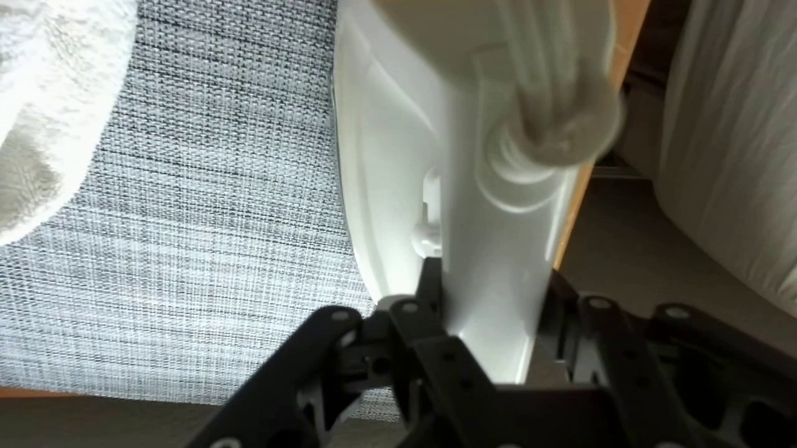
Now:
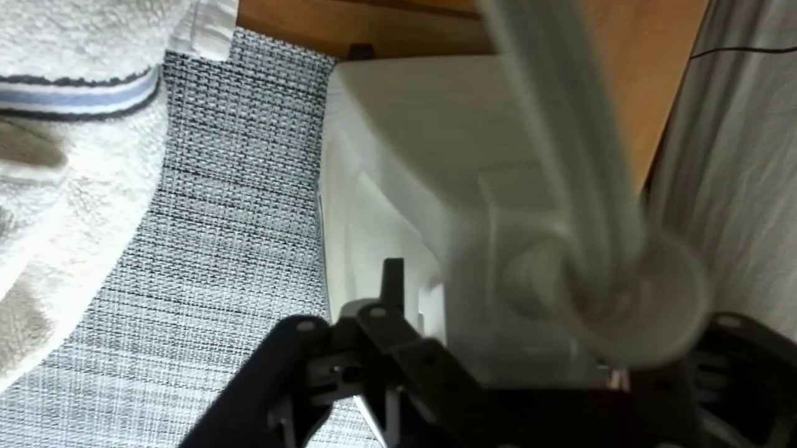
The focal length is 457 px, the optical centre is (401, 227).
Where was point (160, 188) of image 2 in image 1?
[143, 41]
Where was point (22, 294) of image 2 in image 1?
[26, 148]
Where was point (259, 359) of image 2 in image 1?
on the gripper
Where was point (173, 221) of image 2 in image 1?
[161, 78]
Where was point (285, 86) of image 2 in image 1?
out of view
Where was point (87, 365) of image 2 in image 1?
[103, 228]
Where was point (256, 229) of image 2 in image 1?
[243, 85]
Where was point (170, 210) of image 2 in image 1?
[156, 66]
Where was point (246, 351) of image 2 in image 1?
[248, 213]
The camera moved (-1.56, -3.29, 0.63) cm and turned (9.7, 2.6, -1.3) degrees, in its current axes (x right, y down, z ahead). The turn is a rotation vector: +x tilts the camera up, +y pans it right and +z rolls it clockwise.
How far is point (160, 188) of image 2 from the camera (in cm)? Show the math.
Same point in image 1: (143, 41)
Lens distortion: small
Corrected for the turn = (143, 41) rotated by (-9.7, -2.6, 1.3) degrees = (133, 117)
Shift in y = 117 - 188 = -71 px
Pixels from centre = 117 - 227 = -110 px
Depth = (focal length * move down - pixels from centre * move ahead) / shift = (457 * (-3.29) - (-110) * 0.63) / (-71) = (-1503.53 - (-69.3)) / (-71) = -1434.23 / (-71) = 20.2 cm
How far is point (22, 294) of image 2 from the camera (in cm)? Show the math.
Same point in image 1: (26, 148)
Lens distortion: small
Corrected for the turn = (26, 148) rotated by (-9.7, -2.6, 1.3) degrees = (-2, 216)
Shift in y = 216 - 294 = -78 px
Pixels from centre = 216 - 227 = -11 px
Depth = (focal length * move down - pixels from centre * move ahead) / shift = (457 * (-3.29) - (-11) * 0.63) / (-78) = (-1503.53 - (-6.93)) / (-78) = -1496.6 / (-78) = 19.2 cm
